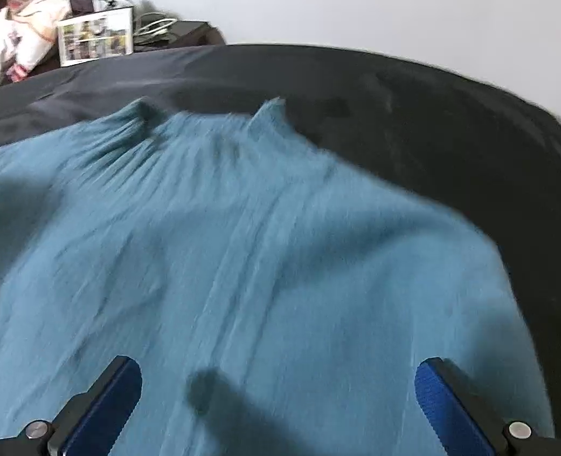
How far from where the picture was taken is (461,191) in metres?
0.21

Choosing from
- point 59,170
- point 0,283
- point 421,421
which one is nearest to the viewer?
point 421,421

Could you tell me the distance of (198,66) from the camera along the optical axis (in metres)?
0.31

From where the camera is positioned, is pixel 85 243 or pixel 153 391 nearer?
pixel 153 391

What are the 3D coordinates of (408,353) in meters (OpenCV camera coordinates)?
(0.056, 0.053, 0.129)

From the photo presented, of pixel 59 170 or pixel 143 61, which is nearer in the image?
pixel 59 170

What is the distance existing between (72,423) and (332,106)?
26.5cm

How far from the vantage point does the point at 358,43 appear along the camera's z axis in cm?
65.3

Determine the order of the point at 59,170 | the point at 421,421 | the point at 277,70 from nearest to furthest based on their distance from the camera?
1. the point at 421,421
2. the point at 59,170
3. the point at 277,70

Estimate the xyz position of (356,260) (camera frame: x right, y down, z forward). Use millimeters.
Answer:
(37, 15, 156)

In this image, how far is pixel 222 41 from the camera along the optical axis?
78.4cm

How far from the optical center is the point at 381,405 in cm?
11.6

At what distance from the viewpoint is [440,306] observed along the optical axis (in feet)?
0.45

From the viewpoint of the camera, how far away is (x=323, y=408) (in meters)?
0.12

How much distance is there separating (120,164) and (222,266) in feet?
0.37

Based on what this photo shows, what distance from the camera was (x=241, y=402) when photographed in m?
0.12

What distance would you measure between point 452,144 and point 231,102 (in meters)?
0.18

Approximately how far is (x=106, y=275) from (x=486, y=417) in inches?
6.66

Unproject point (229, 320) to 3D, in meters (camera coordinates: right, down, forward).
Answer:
(-0.022, 0.040, 0.138)

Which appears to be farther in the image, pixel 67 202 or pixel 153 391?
pixel 67 202

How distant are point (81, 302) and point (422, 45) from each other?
0.73 m

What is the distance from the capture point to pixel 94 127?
0.746ft

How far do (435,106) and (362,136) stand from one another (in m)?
0.09
